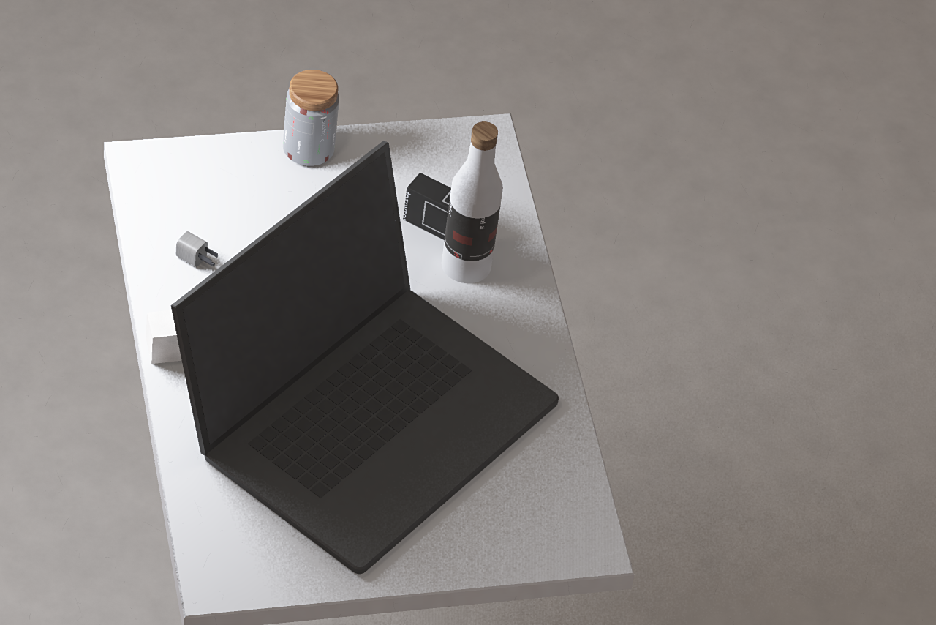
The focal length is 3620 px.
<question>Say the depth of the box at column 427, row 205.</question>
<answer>The distance from the camera to the box at column 427, row 205 is 432 cm.</answer>
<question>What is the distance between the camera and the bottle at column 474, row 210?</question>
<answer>The camera is separated from the bottle at column 474, row 210 by 421 cm.</answer>
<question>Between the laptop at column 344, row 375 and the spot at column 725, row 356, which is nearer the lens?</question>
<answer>Of the spot at column 725, row 356 and the laptop at column 344, row 375, nearest the camera position is the laptop at column 344, row 375.</answer>
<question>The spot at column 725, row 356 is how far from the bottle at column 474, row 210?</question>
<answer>The real-world distance between the bottle at column 474, row 210 and the spot at column 725, row 356 is approximately 135 cm.</answer>
